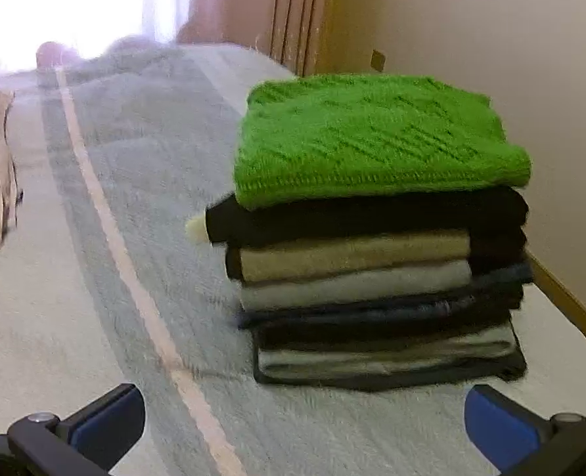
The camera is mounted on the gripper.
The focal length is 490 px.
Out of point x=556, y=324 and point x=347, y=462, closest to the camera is point x=347, y=462.
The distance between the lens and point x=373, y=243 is 44.4 centimetres.
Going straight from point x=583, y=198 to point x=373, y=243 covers 112.4 centimetres.
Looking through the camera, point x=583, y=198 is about 125.0 centimetres away.
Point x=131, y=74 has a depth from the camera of 106.5 centimetres.
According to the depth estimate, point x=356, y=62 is 207.1 centimetres from the camera.
